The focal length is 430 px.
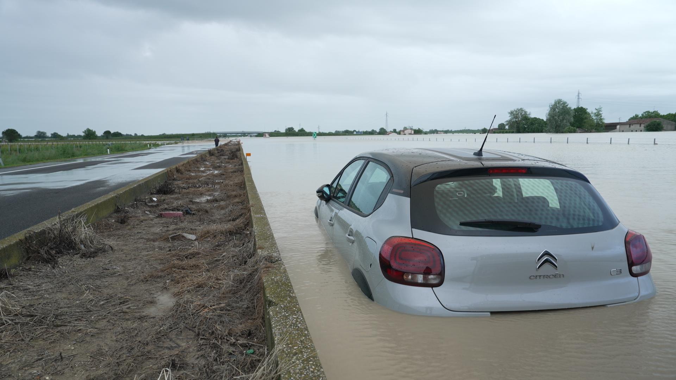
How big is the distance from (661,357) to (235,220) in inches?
230

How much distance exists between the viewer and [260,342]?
288cm

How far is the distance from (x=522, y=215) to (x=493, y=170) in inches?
14.7

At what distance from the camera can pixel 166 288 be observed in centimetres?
398

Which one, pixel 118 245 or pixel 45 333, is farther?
pixel 118 245

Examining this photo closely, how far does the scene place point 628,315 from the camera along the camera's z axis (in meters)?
2.99

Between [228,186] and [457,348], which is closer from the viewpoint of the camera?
[457,348]

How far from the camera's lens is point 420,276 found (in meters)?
2.71

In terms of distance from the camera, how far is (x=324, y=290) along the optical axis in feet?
13.5

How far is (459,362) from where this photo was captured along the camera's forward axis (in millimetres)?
2684

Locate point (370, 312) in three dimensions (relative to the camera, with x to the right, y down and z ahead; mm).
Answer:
(254, 956, 3328)

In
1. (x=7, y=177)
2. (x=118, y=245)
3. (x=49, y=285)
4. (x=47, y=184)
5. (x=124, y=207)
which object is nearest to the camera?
(x=49, y=285)

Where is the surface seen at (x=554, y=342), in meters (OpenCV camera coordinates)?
(1.42, 1.00, 2.80)

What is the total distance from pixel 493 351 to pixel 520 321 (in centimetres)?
28

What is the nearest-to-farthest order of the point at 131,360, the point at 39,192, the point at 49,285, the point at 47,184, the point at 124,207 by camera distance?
the point at 131,360, the point at 49,285, the point at 124,207, the point at 39,192, the point at 47,184

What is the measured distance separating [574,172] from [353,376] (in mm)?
2107

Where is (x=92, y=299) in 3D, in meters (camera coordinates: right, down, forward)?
(-2.08, 0.93, 3.62)

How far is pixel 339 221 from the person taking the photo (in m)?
4.34

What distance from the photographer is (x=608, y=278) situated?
2797 mm

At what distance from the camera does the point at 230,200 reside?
9.29m

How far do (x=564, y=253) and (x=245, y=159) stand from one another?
20.1 metres

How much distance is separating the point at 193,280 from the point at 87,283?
97 cm

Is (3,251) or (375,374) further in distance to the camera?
(3,251)
